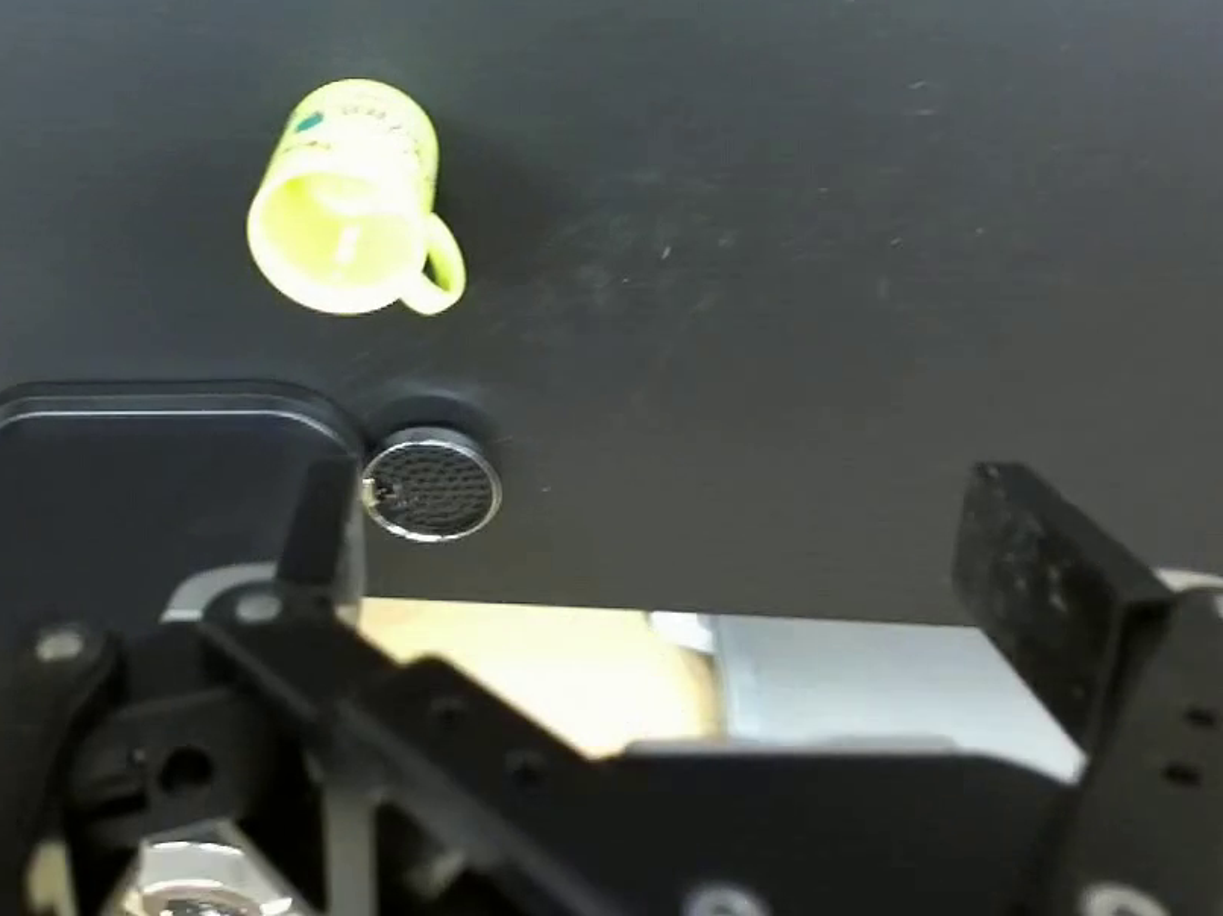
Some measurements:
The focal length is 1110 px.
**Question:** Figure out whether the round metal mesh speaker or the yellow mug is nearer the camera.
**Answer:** I'd say the yellow mug.

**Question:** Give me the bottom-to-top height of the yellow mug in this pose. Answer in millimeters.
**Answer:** It's 99 mm tall.

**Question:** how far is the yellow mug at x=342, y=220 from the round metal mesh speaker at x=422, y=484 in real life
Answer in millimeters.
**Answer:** Looks like 215 mm.

